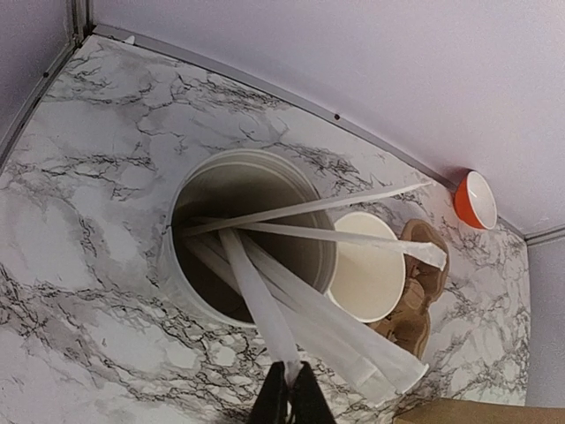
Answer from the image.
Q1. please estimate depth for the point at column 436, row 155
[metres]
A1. About 0.503 metres

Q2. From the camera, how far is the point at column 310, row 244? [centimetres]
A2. About 20.4 centimetres

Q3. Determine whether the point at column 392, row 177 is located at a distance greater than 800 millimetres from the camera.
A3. No

